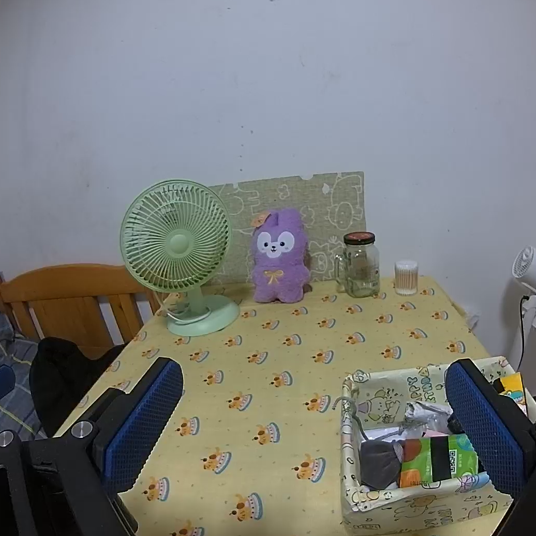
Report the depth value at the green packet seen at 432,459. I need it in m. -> Approx. 0.244m.
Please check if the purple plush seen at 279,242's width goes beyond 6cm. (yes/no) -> Yes.
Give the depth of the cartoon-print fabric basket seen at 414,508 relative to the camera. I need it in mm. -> Approx. 198mm.
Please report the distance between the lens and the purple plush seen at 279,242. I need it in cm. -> Approx. 74.2cm.
